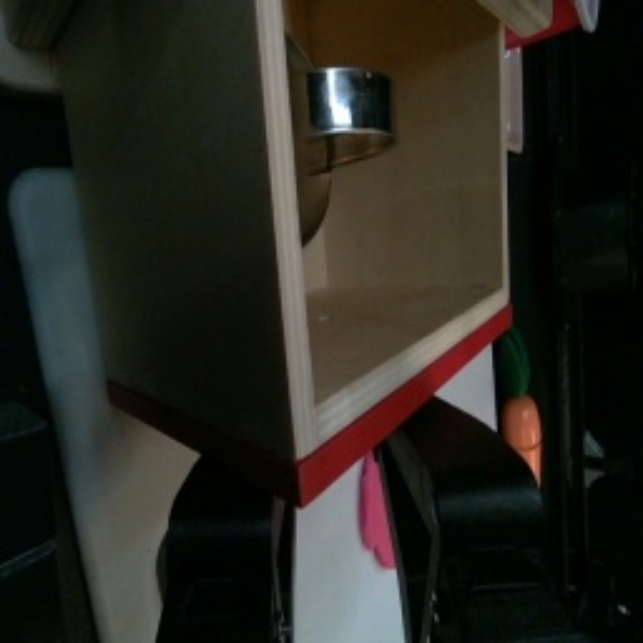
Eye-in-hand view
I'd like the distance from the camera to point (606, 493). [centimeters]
around 63.0 cm
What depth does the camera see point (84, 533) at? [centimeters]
around 11.2 cm
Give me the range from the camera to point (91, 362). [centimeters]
around 11.2 cm
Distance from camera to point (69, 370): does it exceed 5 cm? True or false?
true
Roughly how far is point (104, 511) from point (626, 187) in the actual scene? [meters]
around 0.542 m
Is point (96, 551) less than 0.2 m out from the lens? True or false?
true
